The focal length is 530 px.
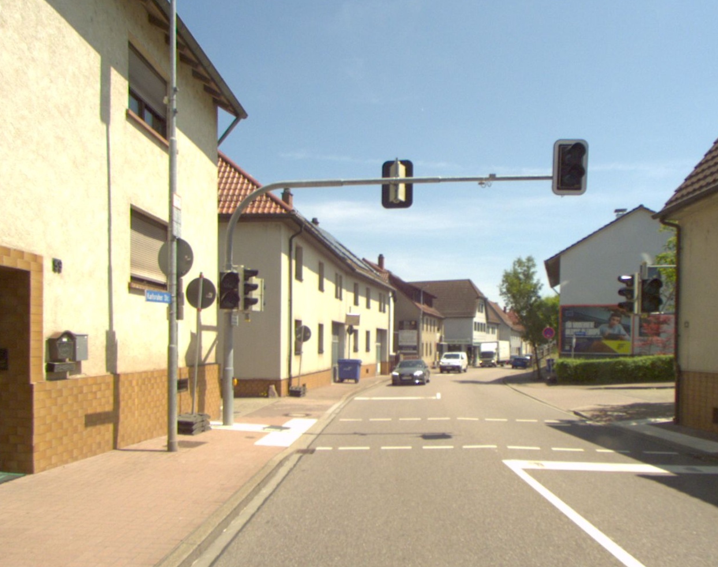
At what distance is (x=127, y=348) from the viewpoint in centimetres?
817

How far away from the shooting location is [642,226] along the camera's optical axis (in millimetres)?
28566

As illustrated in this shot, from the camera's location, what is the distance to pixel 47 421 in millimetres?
6215

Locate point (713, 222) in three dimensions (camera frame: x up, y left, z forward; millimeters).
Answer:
(1131, -6907, 10346)

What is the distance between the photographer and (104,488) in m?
5.93

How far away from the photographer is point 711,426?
9867mm

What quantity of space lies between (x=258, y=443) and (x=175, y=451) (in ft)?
5.90

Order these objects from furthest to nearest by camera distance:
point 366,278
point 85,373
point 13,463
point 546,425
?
point 366,278 → point 546,425 → point 85,373 → point 13,463

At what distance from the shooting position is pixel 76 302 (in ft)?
23.1

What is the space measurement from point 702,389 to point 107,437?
36.0 feet

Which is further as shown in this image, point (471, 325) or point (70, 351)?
point (471, 325)

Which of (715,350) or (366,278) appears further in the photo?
(366,278)

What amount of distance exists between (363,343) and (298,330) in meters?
13.1

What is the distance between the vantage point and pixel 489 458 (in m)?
7.67

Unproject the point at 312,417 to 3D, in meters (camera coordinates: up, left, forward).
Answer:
(-3.63, 1.23, 13.75)

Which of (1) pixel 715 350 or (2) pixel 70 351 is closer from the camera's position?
(2) pixel 70 351

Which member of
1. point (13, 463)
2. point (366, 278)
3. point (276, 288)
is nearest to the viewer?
point (13, 463)

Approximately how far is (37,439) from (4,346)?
1.13 metres

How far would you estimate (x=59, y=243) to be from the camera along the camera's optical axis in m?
6.81

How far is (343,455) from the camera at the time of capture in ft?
28.0

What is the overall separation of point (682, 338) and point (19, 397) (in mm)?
11899

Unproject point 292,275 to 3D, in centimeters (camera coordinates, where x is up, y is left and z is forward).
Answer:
(19, 230, 1888)

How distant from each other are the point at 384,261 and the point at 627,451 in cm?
4928
